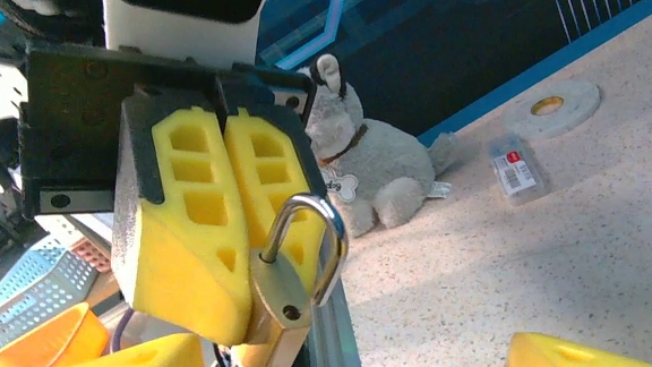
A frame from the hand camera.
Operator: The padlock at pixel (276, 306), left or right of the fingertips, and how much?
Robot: Left by 1.7 centimetres.
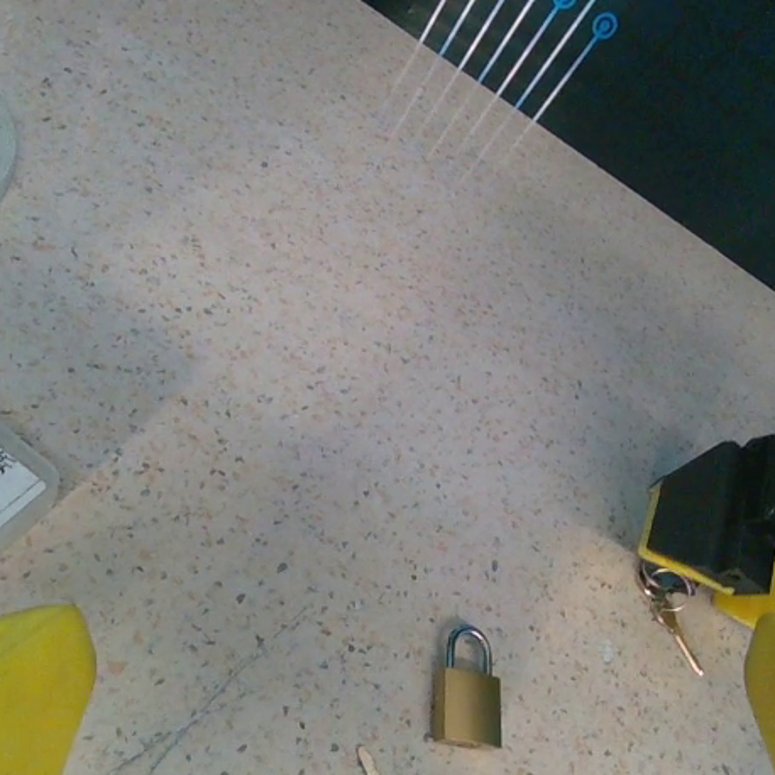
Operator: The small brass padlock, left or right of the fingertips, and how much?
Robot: Right by 1.8 centimetres.
